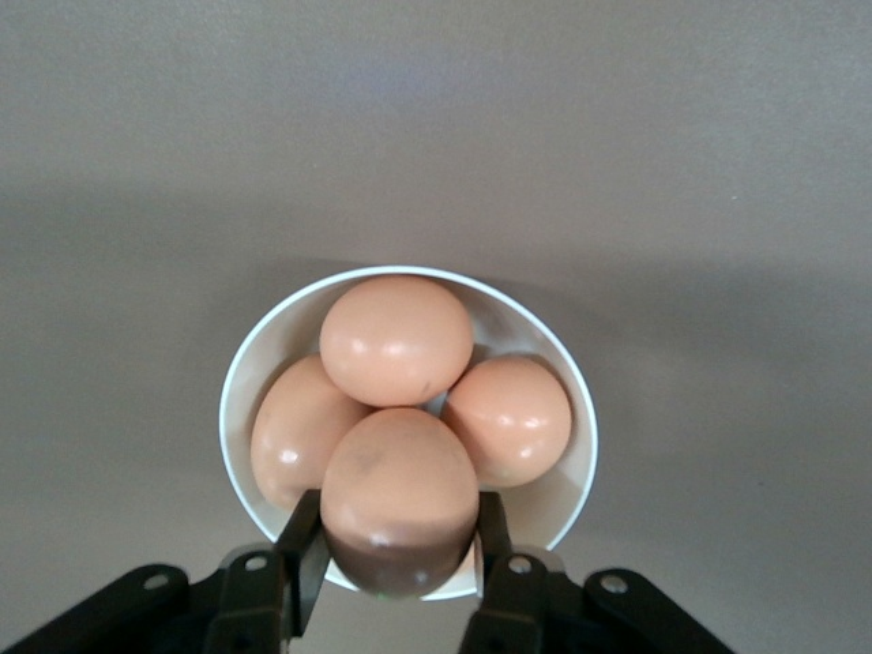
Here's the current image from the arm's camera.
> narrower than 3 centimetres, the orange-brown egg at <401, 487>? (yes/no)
No
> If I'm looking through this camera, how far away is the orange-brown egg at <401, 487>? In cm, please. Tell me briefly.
The depth of the orange-brown egg at <401, 487> is 13.7 centimetres.
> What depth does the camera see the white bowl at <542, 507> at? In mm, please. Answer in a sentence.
From the viewpoint of this photo, the white bowl at <542, 507> is 178 millimetres away.
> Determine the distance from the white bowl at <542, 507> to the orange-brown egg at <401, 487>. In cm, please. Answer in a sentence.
The Euclidean distance from the white bowl at <542, 507> to the orange-brown egg at <401, 487> measures 6.4 centimetres.
